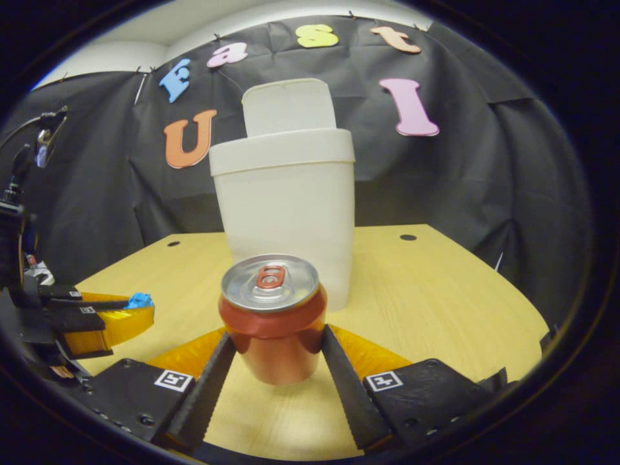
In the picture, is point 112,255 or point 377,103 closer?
point 377,103

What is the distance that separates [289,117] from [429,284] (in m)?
0.477

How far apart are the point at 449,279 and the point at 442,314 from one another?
0.129m

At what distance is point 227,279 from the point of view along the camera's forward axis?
0.341ft

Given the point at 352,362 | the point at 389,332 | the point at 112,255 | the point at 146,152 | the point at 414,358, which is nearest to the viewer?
the point at 352,362

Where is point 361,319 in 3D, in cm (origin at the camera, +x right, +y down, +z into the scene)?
(8.6, 15.2, 29.2)

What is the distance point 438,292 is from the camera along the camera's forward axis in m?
0.328

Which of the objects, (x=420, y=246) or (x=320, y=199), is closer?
(x=320, y=199)

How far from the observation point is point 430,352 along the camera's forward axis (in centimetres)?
19.6

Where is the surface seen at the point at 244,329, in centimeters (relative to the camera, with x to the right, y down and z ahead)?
(-3.1, 5.4, 8.8)

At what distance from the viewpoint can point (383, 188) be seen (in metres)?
0.698

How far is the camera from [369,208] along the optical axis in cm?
73.5

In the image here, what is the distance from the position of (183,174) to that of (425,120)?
3.336 ft

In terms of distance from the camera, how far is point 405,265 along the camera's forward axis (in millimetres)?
454

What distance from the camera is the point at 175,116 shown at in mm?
686

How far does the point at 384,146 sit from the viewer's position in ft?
2.100

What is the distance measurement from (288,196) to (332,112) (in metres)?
0.267
